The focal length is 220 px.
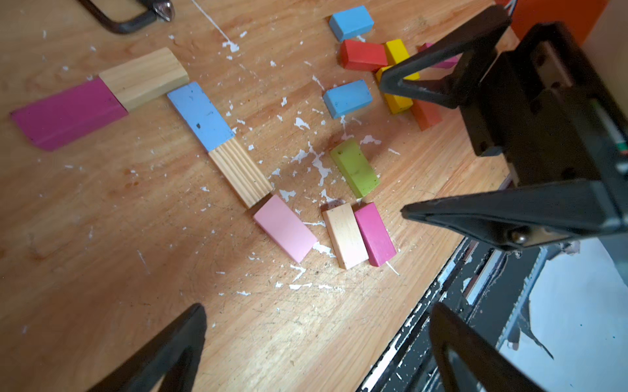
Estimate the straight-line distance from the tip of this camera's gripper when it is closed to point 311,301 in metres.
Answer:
0.130

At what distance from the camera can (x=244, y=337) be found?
0.189 metres

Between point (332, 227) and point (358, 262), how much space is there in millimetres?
43

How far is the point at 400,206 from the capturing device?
27.3cm

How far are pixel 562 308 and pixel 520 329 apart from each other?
0.355 ft

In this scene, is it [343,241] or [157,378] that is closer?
[157,378]

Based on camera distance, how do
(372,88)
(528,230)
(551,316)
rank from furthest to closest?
(551,316), (372,88), (528,230)

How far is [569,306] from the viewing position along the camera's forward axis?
1.131 ft

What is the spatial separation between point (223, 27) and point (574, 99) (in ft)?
0.967

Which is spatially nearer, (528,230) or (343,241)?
(528,230)

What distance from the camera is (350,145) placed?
248mm

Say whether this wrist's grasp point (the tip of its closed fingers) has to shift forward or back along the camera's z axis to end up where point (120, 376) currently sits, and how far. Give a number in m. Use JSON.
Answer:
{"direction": "back", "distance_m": 0.035}

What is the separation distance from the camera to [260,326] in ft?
0.640

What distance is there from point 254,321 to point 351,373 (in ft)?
0.352

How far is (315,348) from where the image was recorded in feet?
0.678

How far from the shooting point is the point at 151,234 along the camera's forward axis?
0.591 feet

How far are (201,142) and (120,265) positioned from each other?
0.110 metres

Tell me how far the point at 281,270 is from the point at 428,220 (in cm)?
13.9

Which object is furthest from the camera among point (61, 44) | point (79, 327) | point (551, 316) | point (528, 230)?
point (551, 316)

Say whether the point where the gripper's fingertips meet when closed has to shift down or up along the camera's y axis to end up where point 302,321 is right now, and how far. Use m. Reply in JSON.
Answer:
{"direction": "down", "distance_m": 0.066}

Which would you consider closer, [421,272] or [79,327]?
[79,327]

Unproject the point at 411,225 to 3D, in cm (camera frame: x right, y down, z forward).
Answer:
(11.8, 4.1, 27.3)

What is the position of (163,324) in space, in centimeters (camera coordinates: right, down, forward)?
(-12.0, 9.9, 17.2)

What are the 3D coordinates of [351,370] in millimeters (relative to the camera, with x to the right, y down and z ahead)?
(33, 165, 214)

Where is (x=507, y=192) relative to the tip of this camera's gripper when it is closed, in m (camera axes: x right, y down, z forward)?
(0.094, -0.049, 0.014)

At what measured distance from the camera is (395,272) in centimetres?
25.2

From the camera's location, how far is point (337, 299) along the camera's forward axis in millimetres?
223
